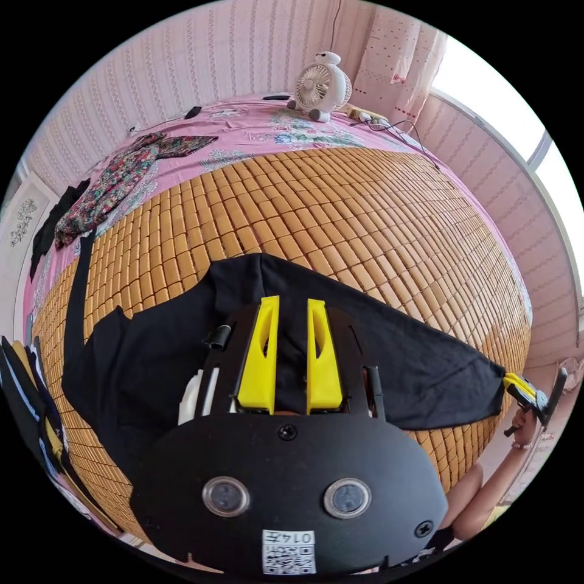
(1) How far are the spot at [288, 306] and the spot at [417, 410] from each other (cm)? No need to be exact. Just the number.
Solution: 24
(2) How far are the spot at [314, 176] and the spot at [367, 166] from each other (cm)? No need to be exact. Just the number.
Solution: 18
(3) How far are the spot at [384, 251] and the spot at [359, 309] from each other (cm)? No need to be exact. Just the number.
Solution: 12
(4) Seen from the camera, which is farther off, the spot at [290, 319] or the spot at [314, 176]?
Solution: spot at [314, 176]
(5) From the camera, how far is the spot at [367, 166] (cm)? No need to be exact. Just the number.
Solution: 35
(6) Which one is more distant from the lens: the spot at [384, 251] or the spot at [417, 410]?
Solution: spot at [384, 251]
